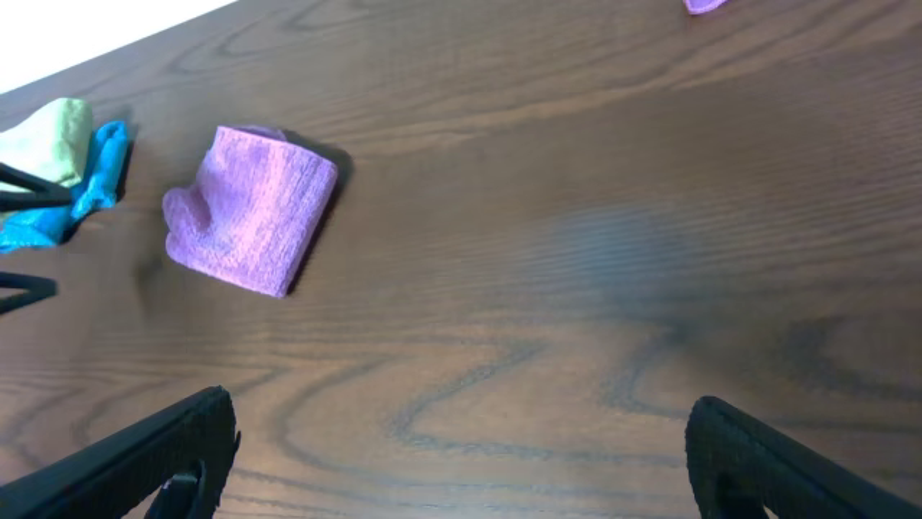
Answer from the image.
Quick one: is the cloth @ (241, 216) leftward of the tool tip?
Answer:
Yes.
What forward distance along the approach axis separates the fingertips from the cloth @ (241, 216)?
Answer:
Looks like 31.0cm.
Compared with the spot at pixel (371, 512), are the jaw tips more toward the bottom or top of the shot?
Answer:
The jaw tips are nearer the top of the shot than the spot at pixel (371, 512).
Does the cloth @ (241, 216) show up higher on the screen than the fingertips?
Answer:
Yes.
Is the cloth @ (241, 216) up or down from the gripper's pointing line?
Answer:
It's down in the gripper's frame.
